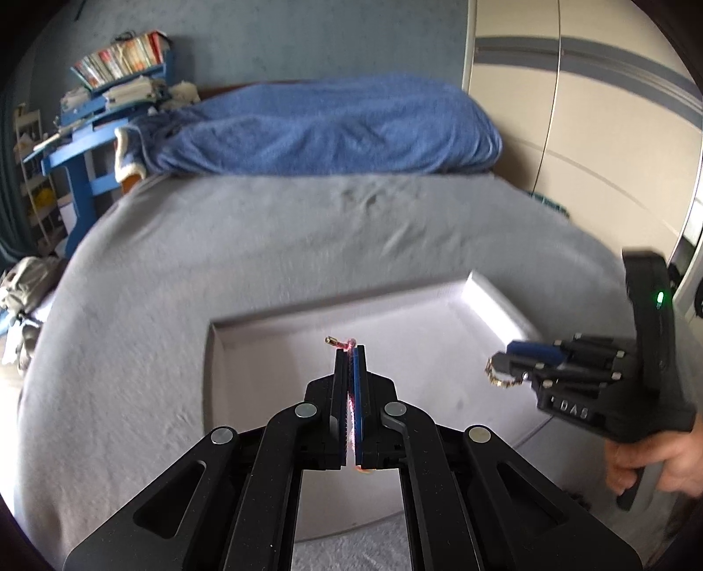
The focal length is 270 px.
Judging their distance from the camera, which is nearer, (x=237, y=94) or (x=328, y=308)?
(x=328, y=308)

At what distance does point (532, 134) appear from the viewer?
1098 mm

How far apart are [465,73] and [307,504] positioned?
90.13 inches

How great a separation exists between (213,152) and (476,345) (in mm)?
852

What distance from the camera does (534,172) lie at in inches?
46.58

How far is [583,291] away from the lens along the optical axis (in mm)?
353

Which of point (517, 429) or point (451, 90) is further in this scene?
point (451, 90)

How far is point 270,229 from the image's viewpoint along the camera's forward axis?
43.3cm

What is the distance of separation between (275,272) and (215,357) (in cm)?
16.2

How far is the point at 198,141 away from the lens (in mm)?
653

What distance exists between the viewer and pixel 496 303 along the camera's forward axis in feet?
0.890

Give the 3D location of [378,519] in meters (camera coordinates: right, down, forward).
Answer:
(0.018, 0.154, 0.133)

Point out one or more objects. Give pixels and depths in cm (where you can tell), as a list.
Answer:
- shallow white box [272, 350]: 24.2 cm
- gold chain [496, 378]
- rumpled blue blanket [333, 127]: 75.7 cm
- cream wardrobe [570, 109]

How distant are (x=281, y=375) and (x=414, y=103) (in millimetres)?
1010

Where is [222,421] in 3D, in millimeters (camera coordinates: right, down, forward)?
(-97, 99, 170)

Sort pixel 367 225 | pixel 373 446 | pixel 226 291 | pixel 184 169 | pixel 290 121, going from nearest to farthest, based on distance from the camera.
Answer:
1. pixel 373 446
2. pixel 226 291
3. pixel 367 225
4. pixel 184 169
5. pixel 290 121

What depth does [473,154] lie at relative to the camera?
80.6cm

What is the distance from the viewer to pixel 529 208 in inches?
26.31
